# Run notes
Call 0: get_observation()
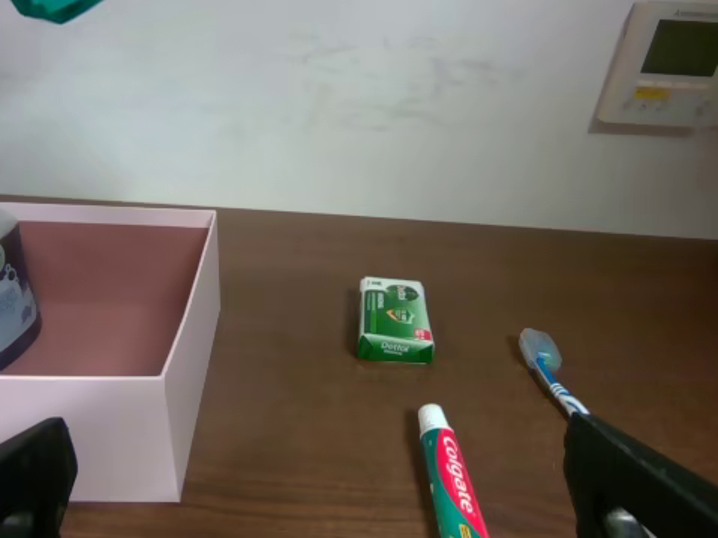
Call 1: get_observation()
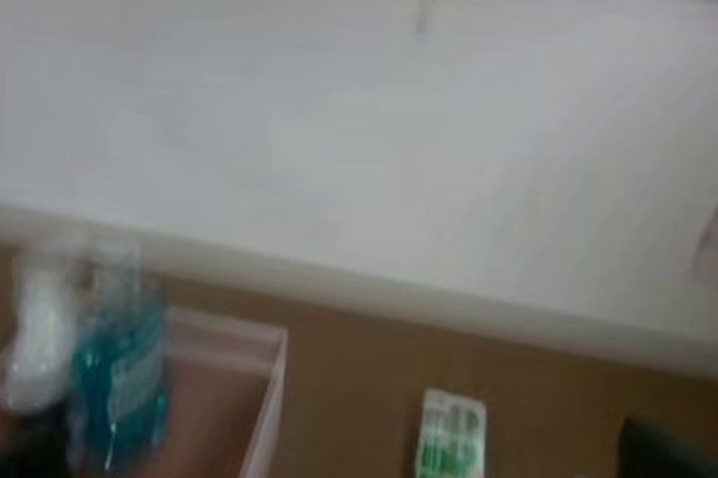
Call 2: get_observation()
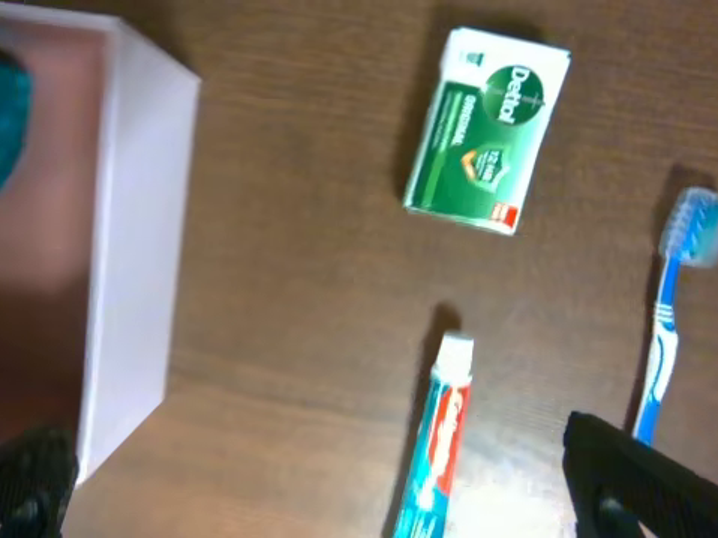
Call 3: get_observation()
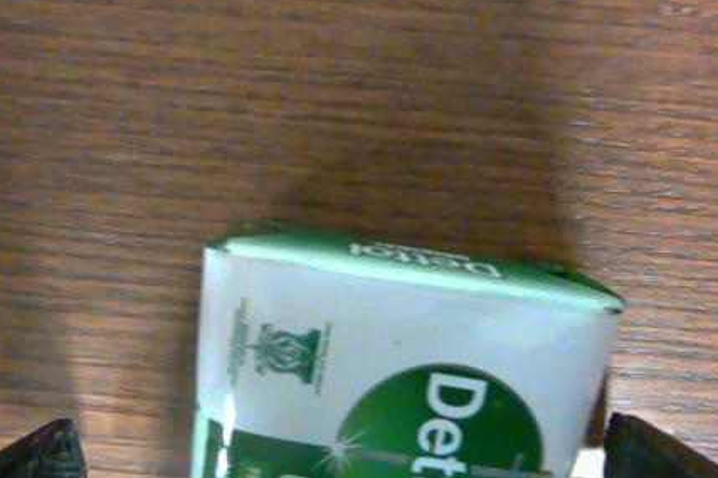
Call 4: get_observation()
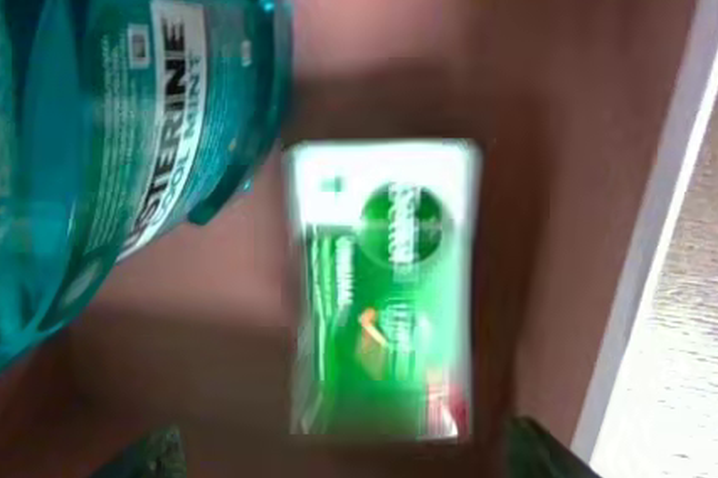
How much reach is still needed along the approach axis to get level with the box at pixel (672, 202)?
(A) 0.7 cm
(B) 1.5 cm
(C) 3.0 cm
(C) 3.0 cm
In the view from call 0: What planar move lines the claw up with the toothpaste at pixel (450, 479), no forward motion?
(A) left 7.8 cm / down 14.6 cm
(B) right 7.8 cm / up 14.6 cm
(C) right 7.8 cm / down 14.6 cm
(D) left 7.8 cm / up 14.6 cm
(C) right 7.8 cm / down 14.6 cm
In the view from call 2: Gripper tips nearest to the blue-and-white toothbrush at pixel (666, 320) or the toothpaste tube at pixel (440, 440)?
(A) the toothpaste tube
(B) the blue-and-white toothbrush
(A) the toothpaste tube
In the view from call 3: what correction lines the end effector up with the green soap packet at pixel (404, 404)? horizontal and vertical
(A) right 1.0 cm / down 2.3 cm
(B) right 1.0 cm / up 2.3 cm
(B) right 1.0 cm / up 2.3 cm
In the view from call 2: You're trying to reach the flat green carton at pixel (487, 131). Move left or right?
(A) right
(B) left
(A) right
